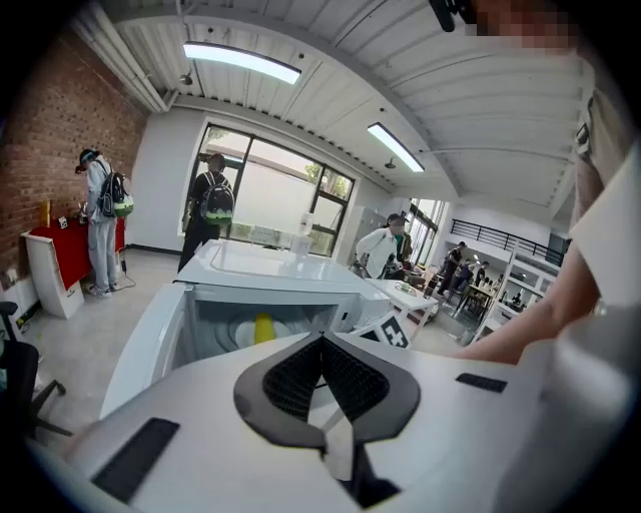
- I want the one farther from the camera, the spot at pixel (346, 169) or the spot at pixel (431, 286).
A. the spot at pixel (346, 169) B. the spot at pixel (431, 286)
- A
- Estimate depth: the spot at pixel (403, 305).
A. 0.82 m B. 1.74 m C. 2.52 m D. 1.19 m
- D
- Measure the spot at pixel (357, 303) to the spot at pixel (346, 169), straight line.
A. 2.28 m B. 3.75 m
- B
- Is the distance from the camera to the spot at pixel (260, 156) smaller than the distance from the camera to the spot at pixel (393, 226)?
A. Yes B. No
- B
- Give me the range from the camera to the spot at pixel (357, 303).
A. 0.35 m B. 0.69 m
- A
